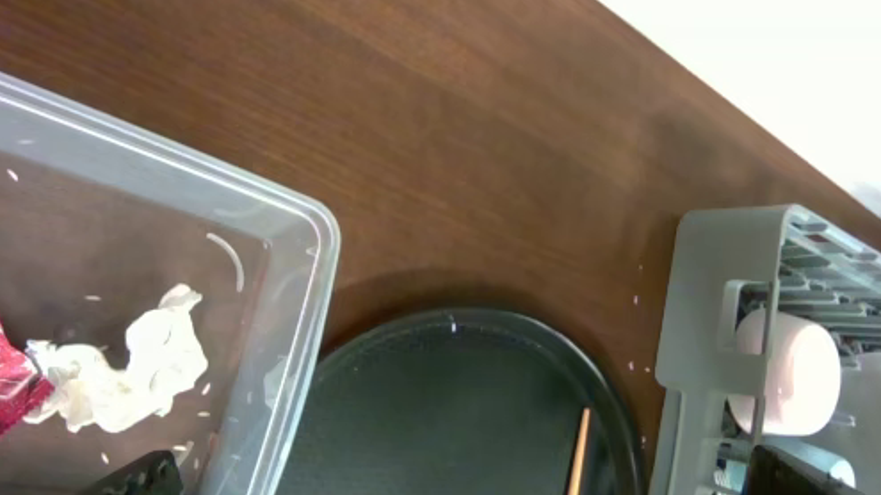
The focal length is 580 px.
Input: Would a camera move just long enough to touch the chopstick near (582, 431) be too short to touch the white tissue near (104, 396)?
[A] yes
[B] no
Output: B
Input: If the camera rolled a half turn around its lens axis, which side of the image would the chopstick near (582, 431) be on, right or left?
[A] right
[B] left
Output: B
Input: Pushing the white tissue near (104, 396) from its right side in the image, would it travel toward the edge or the middle of the photo?
[A] the edge
[B] the middle
Output: A
Input: After turning the image a quarter turn counterclockwise, would the white tissue near (104, 396) sit above or below the chopstick near (582, 431)?
[A] below
[B] above
Output: A
